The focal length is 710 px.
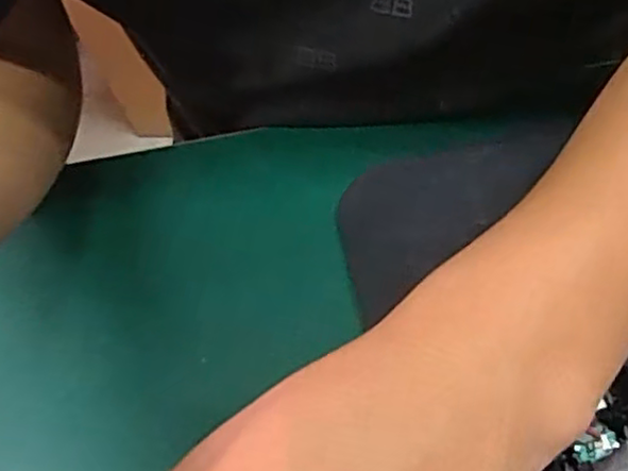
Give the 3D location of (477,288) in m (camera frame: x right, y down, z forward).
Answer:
(0.043, 0.014, 0.181)

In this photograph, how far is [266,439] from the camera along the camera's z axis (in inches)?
6.14

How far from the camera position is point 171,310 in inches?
12.77

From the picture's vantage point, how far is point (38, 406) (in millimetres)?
309

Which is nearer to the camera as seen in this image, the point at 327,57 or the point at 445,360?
the point at 445,360

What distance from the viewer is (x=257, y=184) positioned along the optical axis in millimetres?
346

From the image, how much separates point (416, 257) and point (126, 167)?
0.503 ft

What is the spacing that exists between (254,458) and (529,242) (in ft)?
0.297

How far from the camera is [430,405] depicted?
0.533ft

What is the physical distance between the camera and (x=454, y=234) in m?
0.316

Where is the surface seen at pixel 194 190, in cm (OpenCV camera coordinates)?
(-5.4, -2.1, 35.0)

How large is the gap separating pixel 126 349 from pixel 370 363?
0.174 m

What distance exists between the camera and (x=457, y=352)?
171mm

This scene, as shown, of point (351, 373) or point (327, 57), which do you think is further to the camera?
point (327, 57)

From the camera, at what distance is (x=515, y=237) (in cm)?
19.0

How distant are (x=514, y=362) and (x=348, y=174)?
7.24 inches

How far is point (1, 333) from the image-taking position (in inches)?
12.86

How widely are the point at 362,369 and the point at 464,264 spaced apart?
0.140 feet

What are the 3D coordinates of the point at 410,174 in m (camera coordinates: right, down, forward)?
(0.047, -0.029, 0.334)

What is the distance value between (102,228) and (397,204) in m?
0.140
